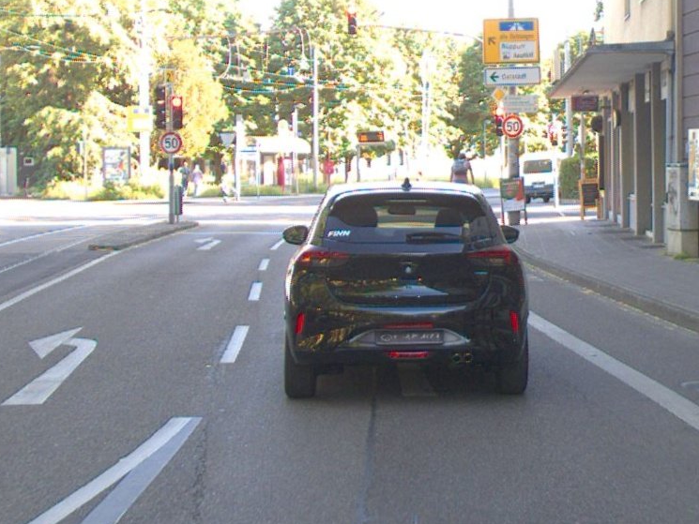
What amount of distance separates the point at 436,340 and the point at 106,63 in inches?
2900

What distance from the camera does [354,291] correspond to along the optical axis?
9896 millimetres

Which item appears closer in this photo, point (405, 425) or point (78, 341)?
point (405, 425)

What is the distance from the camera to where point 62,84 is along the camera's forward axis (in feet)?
269

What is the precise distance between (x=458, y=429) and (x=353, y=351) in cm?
115

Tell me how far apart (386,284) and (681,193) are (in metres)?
13.8

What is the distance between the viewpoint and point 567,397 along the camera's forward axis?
10.5m

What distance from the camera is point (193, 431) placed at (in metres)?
9.28

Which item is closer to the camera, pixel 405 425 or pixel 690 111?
pixel 405 425

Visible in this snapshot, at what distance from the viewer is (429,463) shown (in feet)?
26.9

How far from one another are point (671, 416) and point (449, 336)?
1504mm

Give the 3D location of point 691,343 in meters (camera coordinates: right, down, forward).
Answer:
(3.12, 0.73, 13.65)

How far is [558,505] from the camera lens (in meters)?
7.04

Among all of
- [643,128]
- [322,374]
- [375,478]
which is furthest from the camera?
[643,128]

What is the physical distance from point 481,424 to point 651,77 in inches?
756

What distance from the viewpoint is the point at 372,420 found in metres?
9.61

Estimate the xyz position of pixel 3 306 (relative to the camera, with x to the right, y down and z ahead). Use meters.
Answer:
(-3.88, 0.46, 18.09)

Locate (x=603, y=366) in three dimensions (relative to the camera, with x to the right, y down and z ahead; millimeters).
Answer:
(2048, 818, 12196)

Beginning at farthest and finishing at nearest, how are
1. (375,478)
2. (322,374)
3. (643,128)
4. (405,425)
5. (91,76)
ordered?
(91,76) > (643,128) > (322,374) > (405,425) > (375,478)

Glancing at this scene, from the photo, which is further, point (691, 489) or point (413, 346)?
point (413, 346)

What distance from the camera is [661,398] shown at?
1035 centimetres

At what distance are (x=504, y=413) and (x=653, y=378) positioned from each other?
215 centimetres

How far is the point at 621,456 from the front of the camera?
821 centimetres
